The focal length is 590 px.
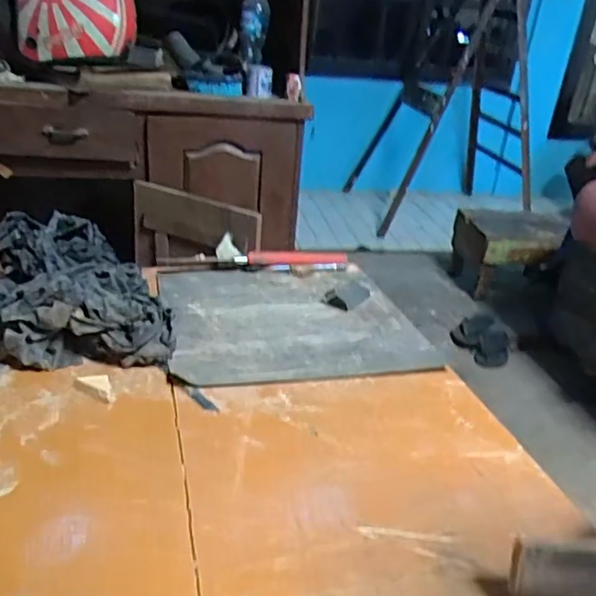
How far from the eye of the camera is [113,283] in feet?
1.56

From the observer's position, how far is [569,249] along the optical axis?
6.383 feet

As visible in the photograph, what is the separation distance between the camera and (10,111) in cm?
110.8

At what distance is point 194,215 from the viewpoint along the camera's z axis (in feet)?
3.92

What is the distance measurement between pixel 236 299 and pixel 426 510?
31.1 centimetres

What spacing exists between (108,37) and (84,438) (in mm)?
1011

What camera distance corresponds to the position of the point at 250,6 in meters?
1.25

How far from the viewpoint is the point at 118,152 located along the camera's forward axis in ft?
3.90

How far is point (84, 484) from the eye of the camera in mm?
361

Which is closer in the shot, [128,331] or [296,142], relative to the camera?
[128,331]

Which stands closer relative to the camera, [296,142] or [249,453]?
[249,453]

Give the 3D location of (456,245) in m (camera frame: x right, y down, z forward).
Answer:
(0.665, -0.218, 2.507)

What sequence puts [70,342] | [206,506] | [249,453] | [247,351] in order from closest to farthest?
[206,506]
[249,453]
[70,342]
[247,351]

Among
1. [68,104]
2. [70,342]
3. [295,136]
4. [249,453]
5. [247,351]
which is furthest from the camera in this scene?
[295,136]

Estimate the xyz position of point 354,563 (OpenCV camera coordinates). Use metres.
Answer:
(0.032, 0.149, 0.329)

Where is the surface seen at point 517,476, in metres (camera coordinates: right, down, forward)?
(0.151, 0.123, 0.409)

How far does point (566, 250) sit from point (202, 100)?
1.34 m

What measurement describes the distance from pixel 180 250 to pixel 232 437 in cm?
88.5

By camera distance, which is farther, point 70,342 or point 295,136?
point 295,136

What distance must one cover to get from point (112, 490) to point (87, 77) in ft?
3.21

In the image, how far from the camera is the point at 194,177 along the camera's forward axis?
1248 mm

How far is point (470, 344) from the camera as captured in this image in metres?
2.25

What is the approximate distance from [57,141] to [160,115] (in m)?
0.20
